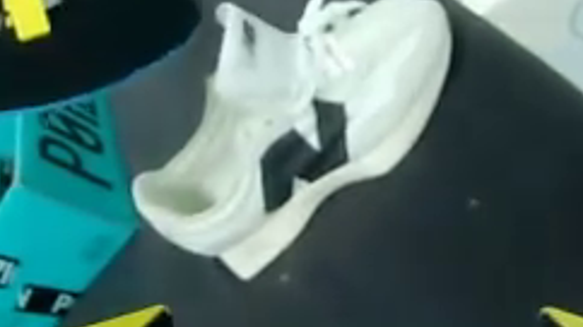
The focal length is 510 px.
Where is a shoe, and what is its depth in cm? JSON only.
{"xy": [316, 109], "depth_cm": 36.8}
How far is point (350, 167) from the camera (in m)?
0.395
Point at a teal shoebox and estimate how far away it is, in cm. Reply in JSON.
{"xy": [32, 195], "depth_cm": 41.7}
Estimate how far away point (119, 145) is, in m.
0.617
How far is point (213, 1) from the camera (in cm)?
65.3
